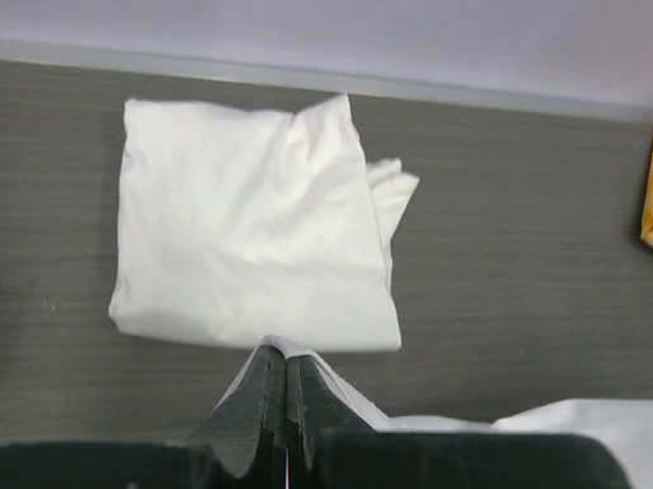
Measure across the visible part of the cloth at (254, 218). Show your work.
Physical span ≈ 22.1 cm
Opposite edges: (120, 208), (394, 229)
Span in pixels = √((394 - 120)² + (229 - 208)²) = 275 px
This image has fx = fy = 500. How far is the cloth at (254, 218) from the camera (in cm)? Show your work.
Distance from the camera = focal length · physical span / span in pixels = 500 · 22.1 / 275 = 40.2 cm
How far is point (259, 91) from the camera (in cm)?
47.9
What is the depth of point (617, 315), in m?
0.48
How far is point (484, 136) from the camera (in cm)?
51.6
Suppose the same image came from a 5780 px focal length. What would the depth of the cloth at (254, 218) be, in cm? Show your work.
Distance from the camera = focal length · physical span / span in pixels = 5780 · 22.1 / 275 = 464.5 cm
